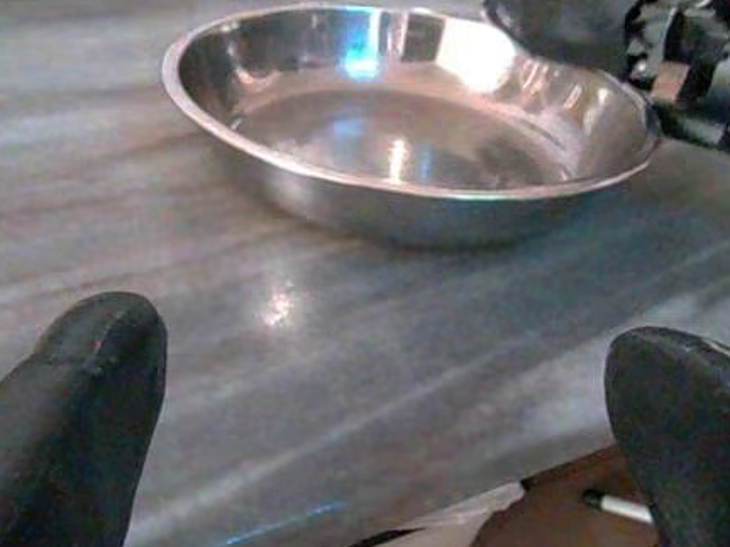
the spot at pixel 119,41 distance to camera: 272 millimetres
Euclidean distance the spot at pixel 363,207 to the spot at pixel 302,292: 28 millimetres
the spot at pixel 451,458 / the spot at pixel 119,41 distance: 220 millimetres
